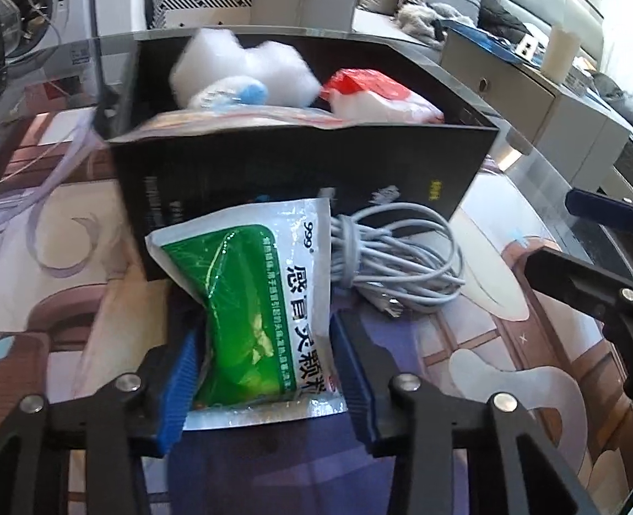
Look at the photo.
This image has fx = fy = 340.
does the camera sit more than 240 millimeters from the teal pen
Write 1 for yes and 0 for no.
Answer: teal pen not visible
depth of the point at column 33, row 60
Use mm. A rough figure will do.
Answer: 290
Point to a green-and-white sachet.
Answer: column 258, row 299
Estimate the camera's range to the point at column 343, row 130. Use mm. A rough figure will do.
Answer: 114
